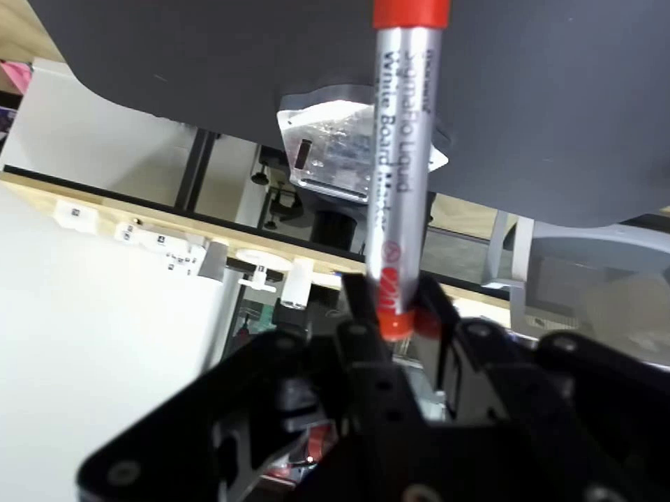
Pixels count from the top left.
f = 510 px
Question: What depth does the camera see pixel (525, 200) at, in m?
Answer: I'd say 0.651 m.

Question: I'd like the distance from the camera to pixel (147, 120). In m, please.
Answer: Approximately 2.179 m.

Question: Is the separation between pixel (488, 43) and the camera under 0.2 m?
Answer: No.

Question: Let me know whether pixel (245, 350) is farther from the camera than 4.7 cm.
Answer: Yes.

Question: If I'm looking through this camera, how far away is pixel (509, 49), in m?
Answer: 0.392 m from the camera.

